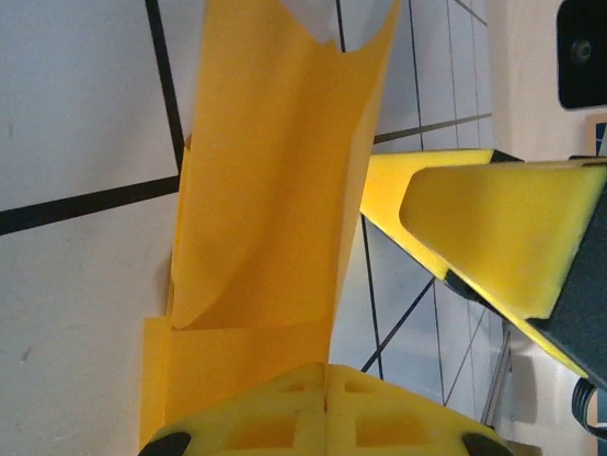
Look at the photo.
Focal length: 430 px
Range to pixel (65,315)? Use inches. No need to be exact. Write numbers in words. three inches
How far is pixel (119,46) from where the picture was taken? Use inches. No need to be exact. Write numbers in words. four inches
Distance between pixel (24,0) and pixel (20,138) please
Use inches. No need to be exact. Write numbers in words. one inch
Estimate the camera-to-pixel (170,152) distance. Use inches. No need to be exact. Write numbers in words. four inches
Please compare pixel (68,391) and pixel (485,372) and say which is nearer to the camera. pixel (68,391)
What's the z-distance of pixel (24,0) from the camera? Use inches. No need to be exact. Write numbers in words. three inches
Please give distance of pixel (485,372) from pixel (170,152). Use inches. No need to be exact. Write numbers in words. eighteen inches
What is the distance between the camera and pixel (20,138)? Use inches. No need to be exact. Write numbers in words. three inches
